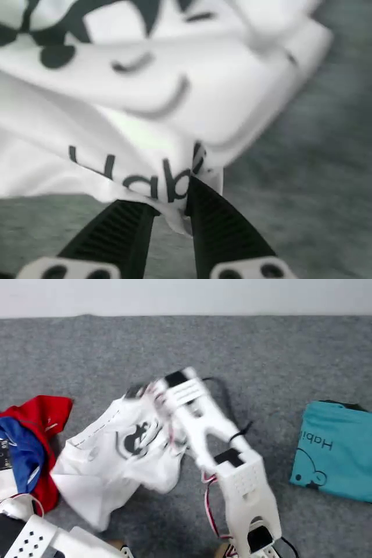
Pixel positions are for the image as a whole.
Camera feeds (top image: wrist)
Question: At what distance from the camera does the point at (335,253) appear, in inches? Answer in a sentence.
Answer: The point at (335,253) appears at a camera distance of 6.9 inches.

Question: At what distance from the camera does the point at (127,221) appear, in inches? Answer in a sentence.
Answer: The point at (127,221) appears at a camera distance of 3.8 inches.

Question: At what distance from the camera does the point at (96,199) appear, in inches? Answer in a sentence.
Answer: The point at (96,199) appears at a camera distance of 6.5 inches.

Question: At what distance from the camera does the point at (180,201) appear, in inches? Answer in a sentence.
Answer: The point at (180,201) appears at a camera distance of 4.8 inches.

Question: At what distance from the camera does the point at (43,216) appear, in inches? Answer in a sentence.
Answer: The point at (43,216) appears at a camera distance of 7.0 inches.

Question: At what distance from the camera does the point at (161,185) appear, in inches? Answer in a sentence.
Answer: The point at (161,185) appears at a camera distance of 4.7 inches.

